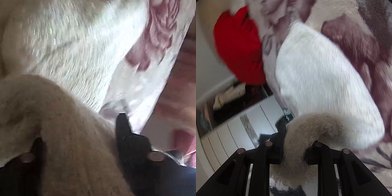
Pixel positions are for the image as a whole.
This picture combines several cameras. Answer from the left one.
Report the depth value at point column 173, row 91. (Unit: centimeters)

Roughly 153.3 centimeters

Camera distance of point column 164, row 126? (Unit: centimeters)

Roughly 154.0 centimeters

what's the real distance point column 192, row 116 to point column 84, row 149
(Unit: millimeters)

Roughly 1486 millimeters

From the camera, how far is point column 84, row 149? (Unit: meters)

Roughly 0.092 meters

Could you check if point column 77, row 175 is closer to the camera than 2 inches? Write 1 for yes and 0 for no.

0

